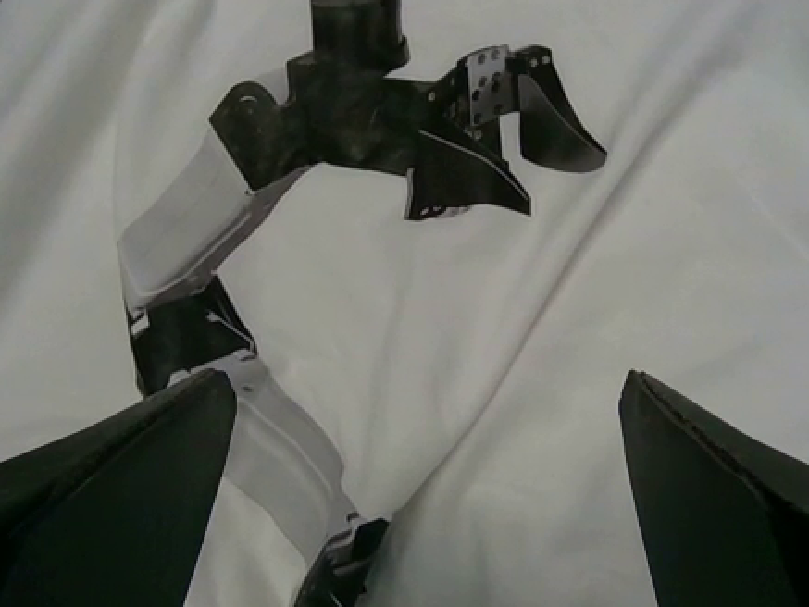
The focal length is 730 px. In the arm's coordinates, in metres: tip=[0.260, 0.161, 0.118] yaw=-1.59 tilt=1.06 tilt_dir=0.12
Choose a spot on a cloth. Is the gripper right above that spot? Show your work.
Cloth: pixel (782, 248)
Spot straight below the gripper: (508, 404)
Gap right in the picture ≈ 0.090 m
Gap up in the picture ≈ 0.051 m
Picture right, in the arm's axes = (cos(yaw), sin(yaw)) = (cos(-1.59), sin(-1.59)) = (-0.019, -1.000)
Picture up, in the arm's axes = (-sin(yaw), cos(yaw)) = (1.000, -0.019)
Move = gap right * picture right + gap up * picture up = 0.090 * (-0.019, -1.000) + 0.051 * (1.000, -0.019) = (0.049, -0.091) m
New position = tip + move = (0.260, 0.161) + (0.049, -0.091) = (0.309, 0.070) m
Distance to move = sqrt(0.049^2 + (-0.091)^2) = 0.103 m
Lined up (within 0.02 m)? 0.103 >= 0.02, so no
